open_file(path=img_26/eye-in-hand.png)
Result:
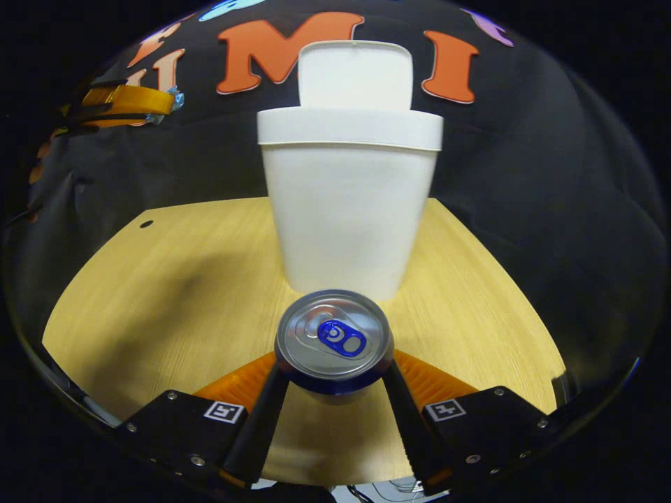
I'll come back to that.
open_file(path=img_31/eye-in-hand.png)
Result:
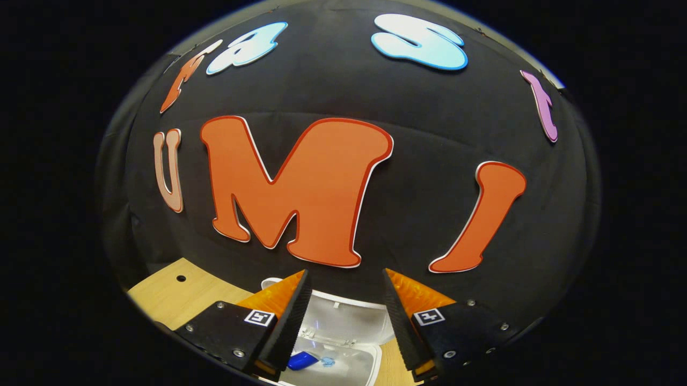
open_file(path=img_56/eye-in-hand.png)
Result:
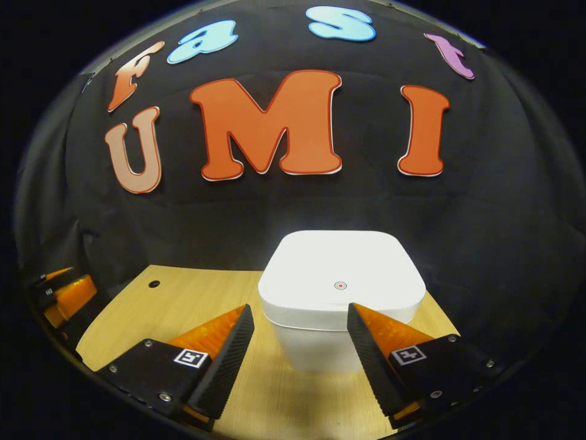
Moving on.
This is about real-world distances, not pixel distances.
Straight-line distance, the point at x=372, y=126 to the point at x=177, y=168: 0.499 m.
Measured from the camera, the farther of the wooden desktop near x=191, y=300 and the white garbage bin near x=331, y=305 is the wooden desktop.
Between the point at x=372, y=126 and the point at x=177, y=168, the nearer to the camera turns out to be the point at x=372, y=126.
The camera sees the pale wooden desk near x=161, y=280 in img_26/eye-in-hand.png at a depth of 0.334 m.
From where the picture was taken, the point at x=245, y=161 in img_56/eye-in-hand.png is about 0.435 m away.
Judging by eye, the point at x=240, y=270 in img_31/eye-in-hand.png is 0.396 m from the camera.
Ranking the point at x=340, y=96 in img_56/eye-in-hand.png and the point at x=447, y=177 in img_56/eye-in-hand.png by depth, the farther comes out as the point at x=447, y=177 in img_56/eye-in-hand.png.
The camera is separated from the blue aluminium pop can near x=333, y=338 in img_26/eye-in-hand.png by 0.103 m.
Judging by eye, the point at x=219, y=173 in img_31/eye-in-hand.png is 0.255 m from the camera.
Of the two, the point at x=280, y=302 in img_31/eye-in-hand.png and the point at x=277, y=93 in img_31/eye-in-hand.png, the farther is the point at x=277, y=93 in img_31/eye-in-hand.png.
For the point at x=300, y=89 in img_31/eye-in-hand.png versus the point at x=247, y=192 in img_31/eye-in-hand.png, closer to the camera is the point at x=300, y=89 in img_31/eye-in-hand.png.
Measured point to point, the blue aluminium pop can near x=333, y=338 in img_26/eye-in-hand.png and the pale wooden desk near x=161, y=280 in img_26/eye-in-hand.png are 0.404 m apart.
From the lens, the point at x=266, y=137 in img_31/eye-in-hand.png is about 0.227 m away.
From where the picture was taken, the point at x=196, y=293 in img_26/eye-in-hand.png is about 0.314 m away.
